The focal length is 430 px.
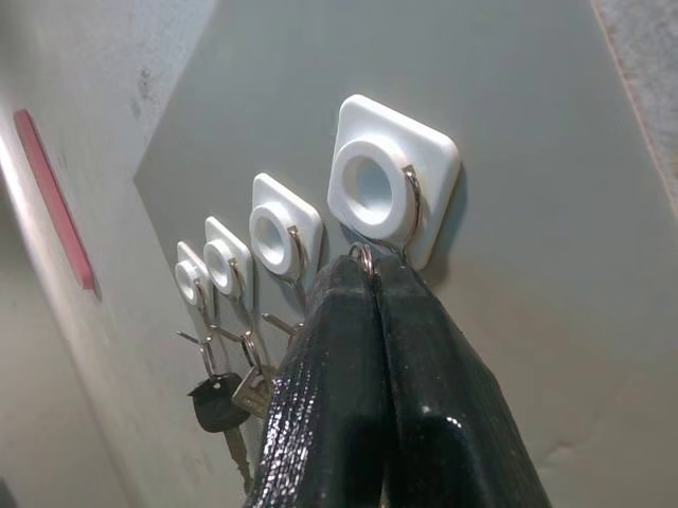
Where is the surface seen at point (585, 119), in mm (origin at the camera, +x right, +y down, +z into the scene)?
(47, -25, 80)

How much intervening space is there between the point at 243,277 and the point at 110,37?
0.18 metres

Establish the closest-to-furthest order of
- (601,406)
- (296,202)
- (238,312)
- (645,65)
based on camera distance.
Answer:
1. (645,65)
2. (601,406)
3. (296,202)
4. (238,312)

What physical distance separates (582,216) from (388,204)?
4.8 centimetres

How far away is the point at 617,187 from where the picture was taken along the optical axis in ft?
0.26

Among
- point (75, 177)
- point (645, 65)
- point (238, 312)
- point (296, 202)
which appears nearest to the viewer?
point (645, 65)

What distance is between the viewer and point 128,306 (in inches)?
19.40

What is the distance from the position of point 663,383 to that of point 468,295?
0.04 meters

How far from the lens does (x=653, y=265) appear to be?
3.09 inches

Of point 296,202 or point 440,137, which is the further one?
point 296,202

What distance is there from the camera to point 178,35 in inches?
7.56

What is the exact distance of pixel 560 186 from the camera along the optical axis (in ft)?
0.29

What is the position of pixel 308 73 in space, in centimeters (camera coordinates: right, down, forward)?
(-0.9, -5.6, 13.3)

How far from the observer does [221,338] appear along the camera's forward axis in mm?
249

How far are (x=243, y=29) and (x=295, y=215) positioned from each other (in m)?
0.07

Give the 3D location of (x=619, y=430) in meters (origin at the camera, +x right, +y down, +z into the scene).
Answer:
(0.062, 0.039, 0.094)

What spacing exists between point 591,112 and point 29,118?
0.71 metres

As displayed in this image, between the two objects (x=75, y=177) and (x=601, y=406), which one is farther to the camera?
(x=75, y=177)

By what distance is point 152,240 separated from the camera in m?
0.32

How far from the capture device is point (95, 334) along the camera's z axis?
0.78 meters

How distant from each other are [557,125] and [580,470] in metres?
0.08

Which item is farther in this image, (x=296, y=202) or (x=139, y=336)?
(x=139, y=336)

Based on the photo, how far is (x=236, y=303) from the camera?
0.22m
